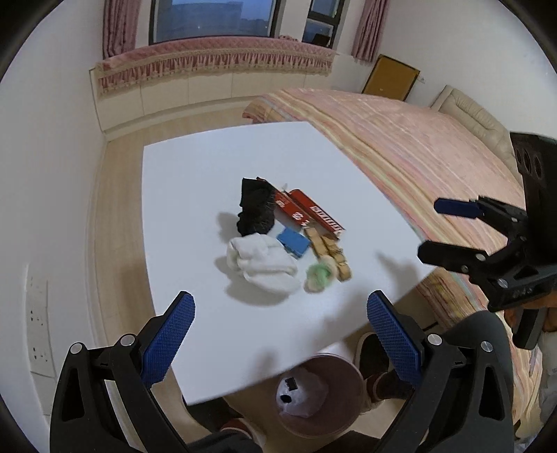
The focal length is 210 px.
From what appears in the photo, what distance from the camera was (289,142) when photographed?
356 millimetres

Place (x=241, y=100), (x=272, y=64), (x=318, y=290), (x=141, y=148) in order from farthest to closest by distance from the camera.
(x=241, y=100) → (x=272, y=64) → (x=141, y=148) → (x=318, y=290)

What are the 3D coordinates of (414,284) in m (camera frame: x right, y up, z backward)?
(0.166, -0.060, -0.225)

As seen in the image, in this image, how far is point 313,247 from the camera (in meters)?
0.231

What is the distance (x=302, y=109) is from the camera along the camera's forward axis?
2.305ft

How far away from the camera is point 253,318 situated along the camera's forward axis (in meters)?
0.180

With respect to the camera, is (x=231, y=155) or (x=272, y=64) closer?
(x=231, y=155)

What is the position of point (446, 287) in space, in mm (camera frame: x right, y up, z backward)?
(382, -117, -373)

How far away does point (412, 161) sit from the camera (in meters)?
0.585

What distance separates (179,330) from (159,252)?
0.138 metres

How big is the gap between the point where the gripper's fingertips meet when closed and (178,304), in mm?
62

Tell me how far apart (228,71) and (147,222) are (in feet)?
4.972

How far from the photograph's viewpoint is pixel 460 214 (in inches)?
6.59

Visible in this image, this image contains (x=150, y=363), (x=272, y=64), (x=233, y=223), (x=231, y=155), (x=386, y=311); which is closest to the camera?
(x=150, y=363)

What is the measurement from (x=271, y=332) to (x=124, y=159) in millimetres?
1349

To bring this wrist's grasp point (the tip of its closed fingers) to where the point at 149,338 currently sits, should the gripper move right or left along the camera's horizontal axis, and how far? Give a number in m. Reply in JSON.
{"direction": "left", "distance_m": 0.052}

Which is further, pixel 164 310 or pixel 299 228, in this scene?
pixel 299 228

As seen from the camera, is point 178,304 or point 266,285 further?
point 266,285

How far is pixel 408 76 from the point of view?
171.5 cm

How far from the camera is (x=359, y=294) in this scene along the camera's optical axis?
0.208 meters

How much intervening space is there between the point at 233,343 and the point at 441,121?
205.8cm

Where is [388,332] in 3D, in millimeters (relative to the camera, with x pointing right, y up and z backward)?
(49, -44, -82)

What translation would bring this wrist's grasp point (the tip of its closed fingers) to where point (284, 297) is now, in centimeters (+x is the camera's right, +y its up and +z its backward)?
(0.4, -2.3, -6.5)

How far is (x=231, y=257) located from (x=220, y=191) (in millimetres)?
108

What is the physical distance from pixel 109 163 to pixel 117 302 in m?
0.913

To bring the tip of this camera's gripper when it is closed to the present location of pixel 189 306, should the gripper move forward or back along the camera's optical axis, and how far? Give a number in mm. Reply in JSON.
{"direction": "back", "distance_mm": 29}

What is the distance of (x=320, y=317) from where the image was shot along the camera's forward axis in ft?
0.619
